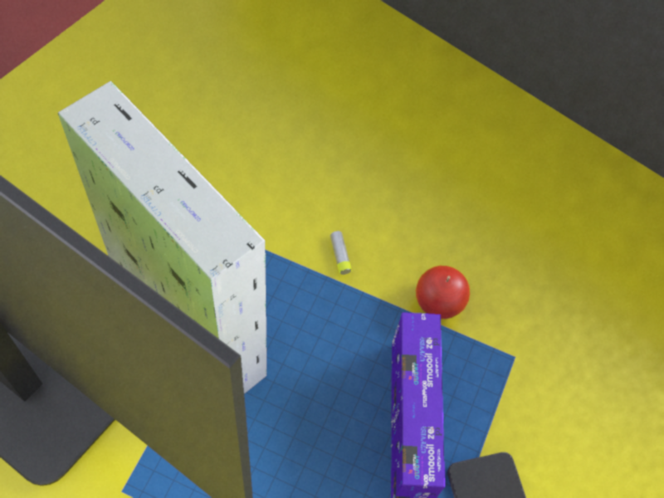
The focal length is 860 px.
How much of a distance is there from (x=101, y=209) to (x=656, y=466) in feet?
2.040

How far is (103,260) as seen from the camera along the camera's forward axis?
0.403m

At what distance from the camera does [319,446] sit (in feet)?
2.904

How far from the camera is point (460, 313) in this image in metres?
0.968

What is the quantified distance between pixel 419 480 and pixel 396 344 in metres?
0.160

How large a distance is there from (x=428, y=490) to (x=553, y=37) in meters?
0.560

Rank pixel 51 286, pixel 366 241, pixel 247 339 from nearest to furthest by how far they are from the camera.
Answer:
1. pixel 51 286
2. pixel 247 339
3. pixel 366 241

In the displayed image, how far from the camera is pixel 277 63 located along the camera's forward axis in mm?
1123

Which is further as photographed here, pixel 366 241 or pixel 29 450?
pixel 366 241

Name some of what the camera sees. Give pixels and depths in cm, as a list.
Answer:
- box (170, 223): 65.7 cm
- battery (340, 252): 97.9 cm

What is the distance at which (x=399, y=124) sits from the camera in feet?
3.569

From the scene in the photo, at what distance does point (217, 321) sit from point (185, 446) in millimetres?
121

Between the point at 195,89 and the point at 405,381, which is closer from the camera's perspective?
the point at 405,381

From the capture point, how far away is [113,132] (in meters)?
0.693

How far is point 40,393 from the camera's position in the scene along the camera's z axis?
2.898 feet

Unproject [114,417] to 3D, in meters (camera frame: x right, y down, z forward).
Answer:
(-0.187, 0.145, 0.738)

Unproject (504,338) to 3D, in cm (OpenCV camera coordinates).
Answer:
(19.2, 9.9, 95.6)

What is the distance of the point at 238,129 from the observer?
1069 mm
